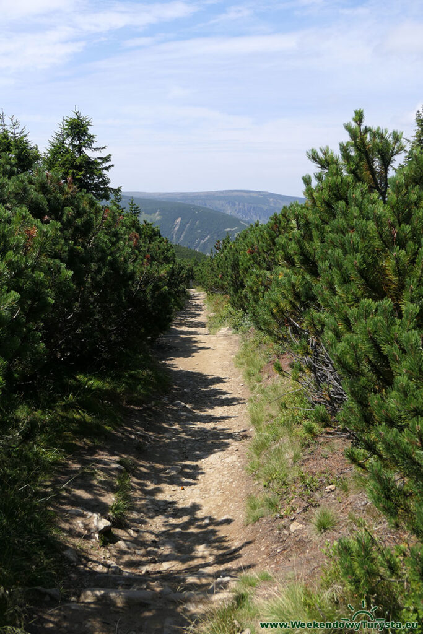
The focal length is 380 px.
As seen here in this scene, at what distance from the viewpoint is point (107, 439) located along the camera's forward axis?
6965 mm

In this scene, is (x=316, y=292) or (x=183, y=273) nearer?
(x=316, y=292)

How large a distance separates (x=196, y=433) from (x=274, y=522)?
373 centimetres

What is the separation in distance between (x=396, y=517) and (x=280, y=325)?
3.75 meters

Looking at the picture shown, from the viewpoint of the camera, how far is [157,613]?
3.53m

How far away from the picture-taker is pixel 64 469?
557 centimetres

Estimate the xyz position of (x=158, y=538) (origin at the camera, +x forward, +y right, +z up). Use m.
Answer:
(5.16, -0.72, -2.99)

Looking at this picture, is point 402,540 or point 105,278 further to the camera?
point 105,278

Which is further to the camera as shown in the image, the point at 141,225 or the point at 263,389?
the point at 141,225

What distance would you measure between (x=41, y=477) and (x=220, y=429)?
423 cm

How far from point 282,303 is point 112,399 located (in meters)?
4.66

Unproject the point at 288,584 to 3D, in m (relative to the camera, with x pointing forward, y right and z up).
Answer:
(3.41, 0.69, -2.40)

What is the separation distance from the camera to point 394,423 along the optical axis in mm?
2762

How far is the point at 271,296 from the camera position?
5445 mm

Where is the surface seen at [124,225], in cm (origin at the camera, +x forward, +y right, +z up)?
(1255, -285, 301)

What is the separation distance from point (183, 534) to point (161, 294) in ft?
20.6

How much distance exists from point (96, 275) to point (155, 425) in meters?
3.48

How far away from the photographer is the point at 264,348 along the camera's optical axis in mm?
12273

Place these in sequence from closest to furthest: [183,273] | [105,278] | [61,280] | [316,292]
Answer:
[316,292]
[61,280]
[105,278]
[183,273]

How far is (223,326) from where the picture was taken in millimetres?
20094

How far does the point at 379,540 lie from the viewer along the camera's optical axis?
3516mm

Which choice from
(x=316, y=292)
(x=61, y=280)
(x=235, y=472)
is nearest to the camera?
(x=316, y=292)

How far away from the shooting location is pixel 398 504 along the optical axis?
260 cm
